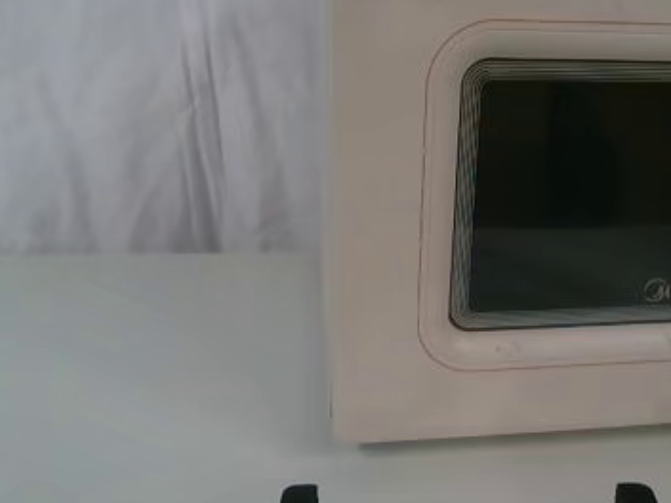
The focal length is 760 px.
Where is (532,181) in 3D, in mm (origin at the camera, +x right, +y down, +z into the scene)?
(88, -31, 330)

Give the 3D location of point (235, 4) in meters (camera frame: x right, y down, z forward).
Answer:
(-0.083, -0.209, 0.651)

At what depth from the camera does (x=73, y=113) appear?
68.7cm

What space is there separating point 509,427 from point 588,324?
0.07m

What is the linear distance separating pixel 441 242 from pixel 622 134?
0.308ft

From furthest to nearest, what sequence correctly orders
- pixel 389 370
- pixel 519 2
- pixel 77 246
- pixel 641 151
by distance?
pixel 77 246 → pixel 389 370 → pixel 641 151 → pixel 519 2

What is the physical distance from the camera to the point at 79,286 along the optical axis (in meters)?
0.60

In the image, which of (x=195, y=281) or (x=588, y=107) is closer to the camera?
(x=588, y=107)

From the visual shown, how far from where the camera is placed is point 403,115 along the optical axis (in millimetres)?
308

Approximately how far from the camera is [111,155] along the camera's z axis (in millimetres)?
700

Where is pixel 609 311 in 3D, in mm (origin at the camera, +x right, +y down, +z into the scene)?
(135, 30, 359)

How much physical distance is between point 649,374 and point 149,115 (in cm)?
48.8

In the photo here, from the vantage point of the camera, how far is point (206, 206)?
71.5 cm

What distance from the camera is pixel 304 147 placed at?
27.41 inches

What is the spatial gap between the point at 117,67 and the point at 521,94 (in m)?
0.46

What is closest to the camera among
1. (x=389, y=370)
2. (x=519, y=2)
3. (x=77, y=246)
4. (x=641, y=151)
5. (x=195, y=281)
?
(x=519, y=2)

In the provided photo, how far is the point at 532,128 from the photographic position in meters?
0.32

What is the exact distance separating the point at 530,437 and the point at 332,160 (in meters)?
0.19

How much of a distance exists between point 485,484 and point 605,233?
13.5cm

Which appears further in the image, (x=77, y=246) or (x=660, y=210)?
(x=77, y=246)

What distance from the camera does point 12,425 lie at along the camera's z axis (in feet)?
1.42

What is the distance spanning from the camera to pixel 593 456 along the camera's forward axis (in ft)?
1.23

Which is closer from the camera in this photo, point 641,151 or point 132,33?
point 641,151
